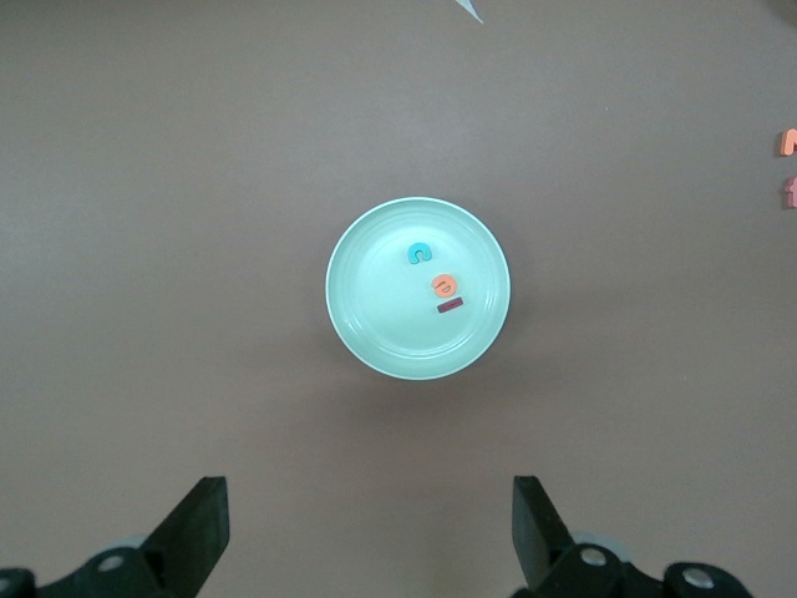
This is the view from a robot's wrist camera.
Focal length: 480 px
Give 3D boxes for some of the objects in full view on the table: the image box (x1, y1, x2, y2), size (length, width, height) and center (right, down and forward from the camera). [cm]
- turquoise plate: [326, 197, 511, 380], [19.3, 19.2, 2.2], [2.0, -1.0, 53.1] cm

